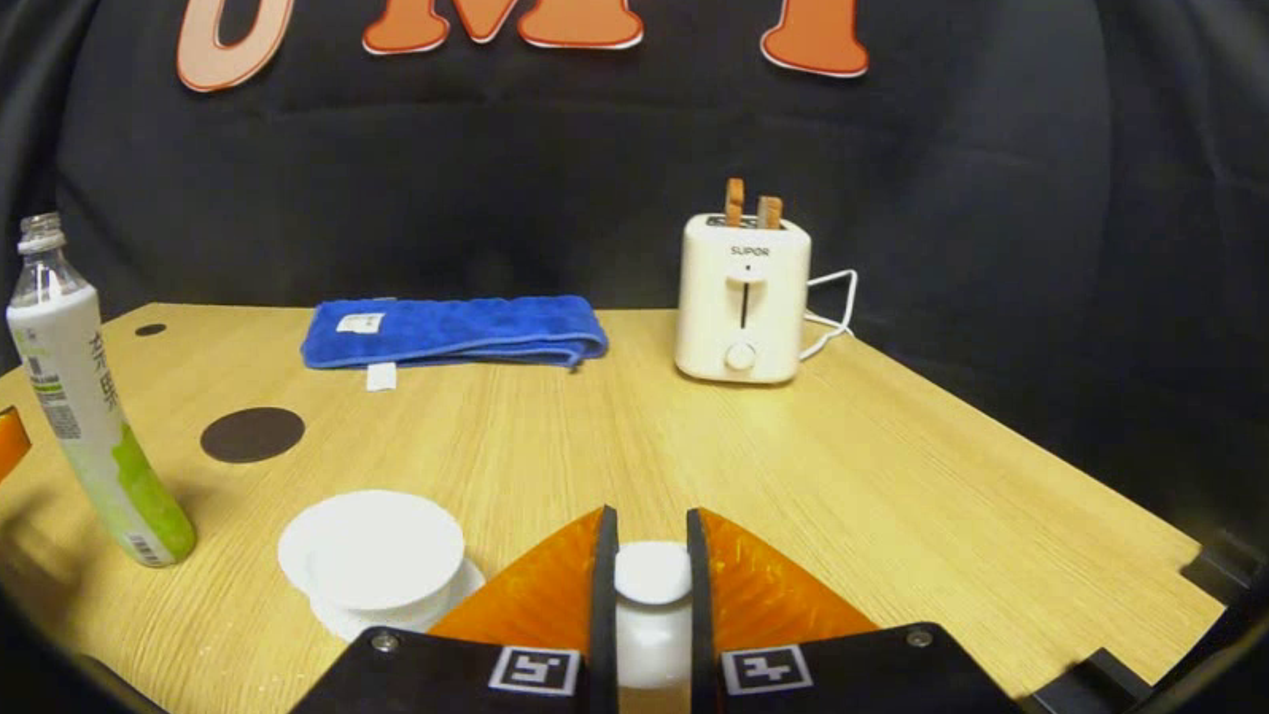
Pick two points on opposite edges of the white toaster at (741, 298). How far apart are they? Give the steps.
Physical size ≈ 12.7 cm
Edge pixels: (679, 294), (804, 302)
Size in the image = sqrt((804 - 679)^2 + (302 - 294)^2) = 125 px
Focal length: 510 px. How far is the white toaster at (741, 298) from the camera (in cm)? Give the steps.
Distance = focal length * physical size / size in the image = 510 * 12.7 / 125 = 51.8 cm
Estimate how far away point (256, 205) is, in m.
0.60
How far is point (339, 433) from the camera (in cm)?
35.8
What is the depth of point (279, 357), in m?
0.50
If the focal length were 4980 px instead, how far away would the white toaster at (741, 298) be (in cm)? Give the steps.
Distance = focal length * physical size / size in the image = 4980 * 12.7 / 125 = 506.0 cm
